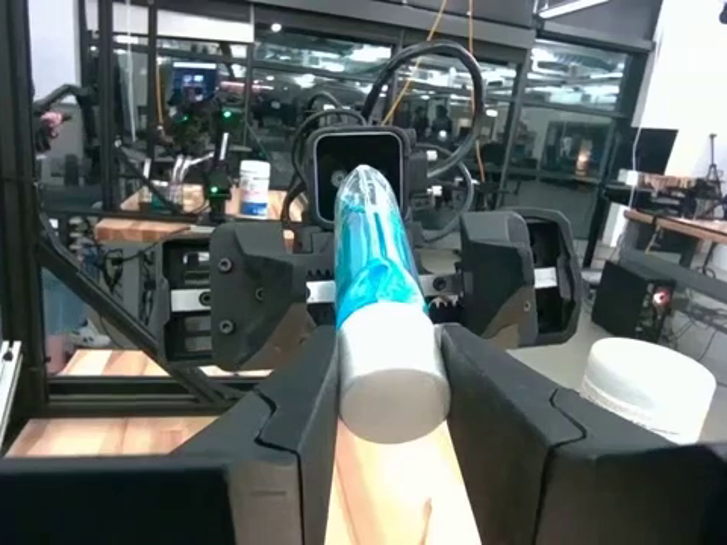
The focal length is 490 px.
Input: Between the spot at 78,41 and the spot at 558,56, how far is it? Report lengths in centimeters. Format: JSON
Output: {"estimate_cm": 418.1}
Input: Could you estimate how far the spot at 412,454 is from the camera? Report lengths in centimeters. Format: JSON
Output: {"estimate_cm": 63.1}
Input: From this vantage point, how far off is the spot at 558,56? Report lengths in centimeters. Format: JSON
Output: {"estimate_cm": 480.5}
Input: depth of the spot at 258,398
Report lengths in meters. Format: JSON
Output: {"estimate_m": 0.072}
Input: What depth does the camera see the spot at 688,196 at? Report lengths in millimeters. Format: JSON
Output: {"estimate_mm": 3498}
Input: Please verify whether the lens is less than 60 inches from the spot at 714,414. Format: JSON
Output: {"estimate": false}
